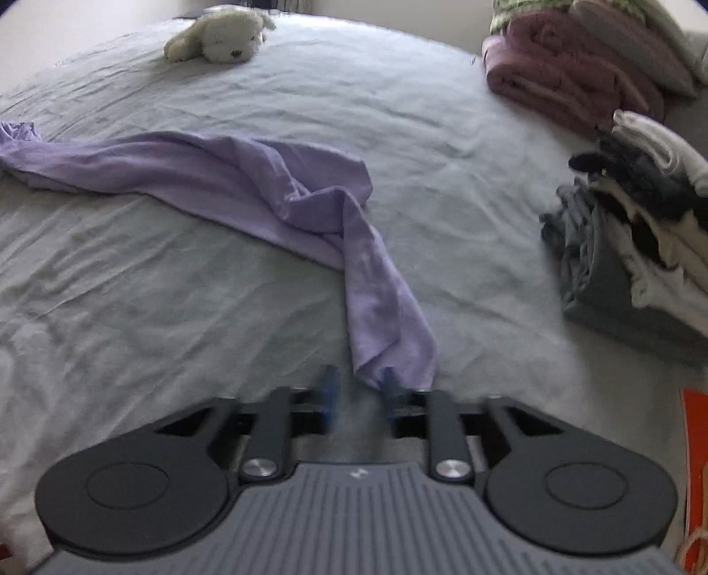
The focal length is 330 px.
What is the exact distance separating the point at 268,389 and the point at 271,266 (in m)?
0.083

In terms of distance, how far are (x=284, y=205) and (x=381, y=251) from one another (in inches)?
3.04

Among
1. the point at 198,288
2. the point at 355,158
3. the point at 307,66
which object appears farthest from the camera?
the point at 307,66

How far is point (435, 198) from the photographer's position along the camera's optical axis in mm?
290

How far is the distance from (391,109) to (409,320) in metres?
0.368

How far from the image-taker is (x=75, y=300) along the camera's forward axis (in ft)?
0.529

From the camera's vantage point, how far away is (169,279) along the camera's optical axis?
0.187 metres

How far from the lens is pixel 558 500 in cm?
4.2

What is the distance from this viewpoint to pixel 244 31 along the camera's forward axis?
45.2 centimetres

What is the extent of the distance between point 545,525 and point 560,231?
29.1 cm

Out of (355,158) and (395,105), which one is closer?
(355,158)

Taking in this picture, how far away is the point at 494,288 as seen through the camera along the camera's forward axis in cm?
23.3

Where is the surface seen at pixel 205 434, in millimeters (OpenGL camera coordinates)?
(-35, -32, -65)

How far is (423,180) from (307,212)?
14.4 centimetres

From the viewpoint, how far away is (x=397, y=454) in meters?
0.149

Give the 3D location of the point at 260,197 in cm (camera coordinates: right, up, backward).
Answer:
(-7.3, 7.4, -23.7)

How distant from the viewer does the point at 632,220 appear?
18.8 centimetres

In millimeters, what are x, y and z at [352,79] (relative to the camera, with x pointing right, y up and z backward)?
(-8, 374, -486)

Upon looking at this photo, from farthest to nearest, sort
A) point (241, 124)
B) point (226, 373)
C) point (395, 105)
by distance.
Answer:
1. point (395, 105)
2. point (241, 124)
3. point (226, 373)

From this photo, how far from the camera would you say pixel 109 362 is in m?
0.145

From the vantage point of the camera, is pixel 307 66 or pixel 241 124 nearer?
pixel 241 124

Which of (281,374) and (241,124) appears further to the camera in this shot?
(241,124)

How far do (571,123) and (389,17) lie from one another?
1953 mm
